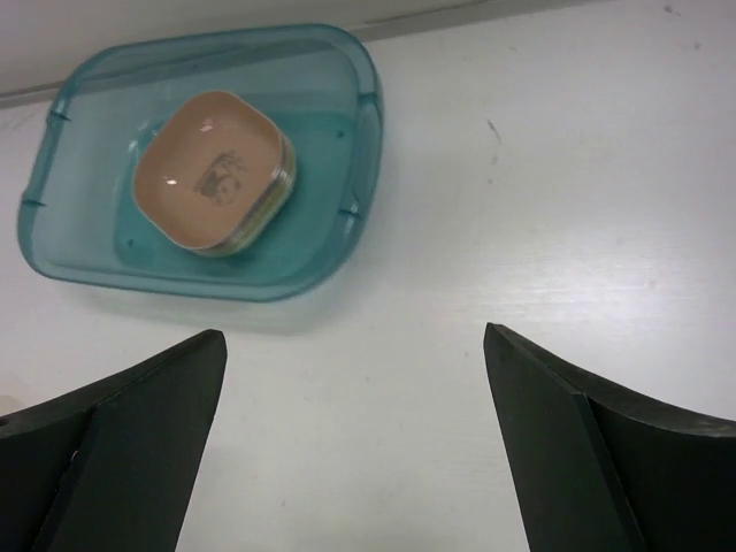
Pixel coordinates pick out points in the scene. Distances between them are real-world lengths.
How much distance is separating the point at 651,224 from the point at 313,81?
1.155 feet

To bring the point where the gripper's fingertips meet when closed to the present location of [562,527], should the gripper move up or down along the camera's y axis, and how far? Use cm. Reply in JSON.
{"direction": "down", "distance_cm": 3.1}

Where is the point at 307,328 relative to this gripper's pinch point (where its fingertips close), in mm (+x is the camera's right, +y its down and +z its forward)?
(-52, 26, 270)

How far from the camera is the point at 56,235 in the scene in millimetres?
463

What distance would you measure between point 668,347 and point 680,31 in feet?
0.890

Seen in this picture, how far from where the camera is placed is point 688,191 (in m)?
0.352

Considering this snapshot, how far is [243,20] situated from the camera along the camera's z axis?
500 millimetres

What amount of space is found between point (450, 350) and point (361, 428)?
0.100 metres

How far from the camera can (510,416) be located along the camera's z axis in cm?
12.6

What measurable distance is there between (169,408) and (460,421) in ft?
0.961

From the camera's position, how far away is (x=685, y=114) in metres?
0.366

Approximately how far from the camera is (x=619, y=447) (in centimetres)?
7.0

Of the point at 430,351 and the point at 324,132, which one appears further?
the point at 324,132

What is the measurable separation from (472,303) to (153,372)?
308mm

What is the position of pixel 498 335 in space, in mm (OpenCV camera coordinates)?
(39, 17, 139)

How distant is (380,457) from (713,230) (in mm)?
314

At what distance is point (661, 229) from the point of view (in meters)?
0.351

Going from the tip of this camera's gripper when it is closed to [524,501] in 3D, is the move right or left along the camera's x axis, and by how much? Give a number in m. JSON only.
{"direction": "right", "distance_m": 0.045}

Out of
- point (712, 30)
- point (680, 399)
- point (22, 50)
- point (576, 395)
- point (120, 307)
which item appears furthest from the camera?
point (22, 50)

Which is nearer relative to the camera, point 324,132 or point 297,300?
point 297,300

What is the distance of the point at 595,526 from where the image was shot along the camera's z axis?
0.078m

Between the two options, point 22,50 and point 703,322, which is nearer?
point 703,322

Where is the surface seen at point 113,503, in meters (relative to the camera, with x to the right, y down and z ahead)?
(-0.049, 0.042, 0.085)

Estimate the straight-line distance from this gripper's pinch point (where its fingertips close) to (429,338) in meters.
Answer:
0.243

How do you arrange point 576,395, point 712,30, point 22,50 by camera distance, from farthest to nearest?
point 22,50 → point 712,30 → point 576,395

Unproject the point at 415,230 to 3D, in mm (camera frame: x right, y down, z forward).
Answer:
(41, -44, 411)

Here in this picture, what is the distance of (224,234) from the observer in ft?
1.376
